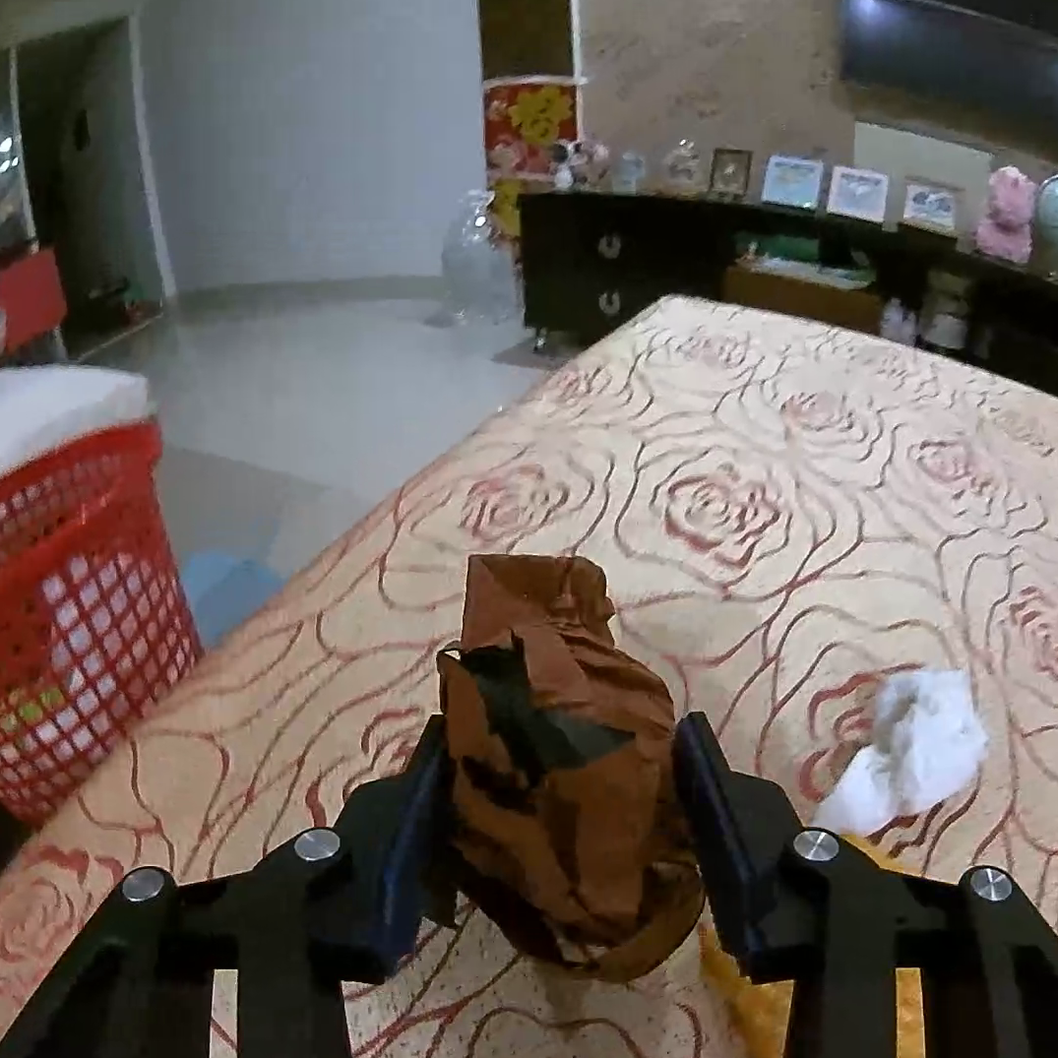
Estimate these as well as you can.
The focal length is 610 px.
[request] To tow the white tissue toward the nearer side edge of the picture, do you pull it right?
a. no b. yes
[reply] b
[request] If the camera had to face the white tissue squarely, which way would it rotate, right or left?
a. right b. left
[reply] a
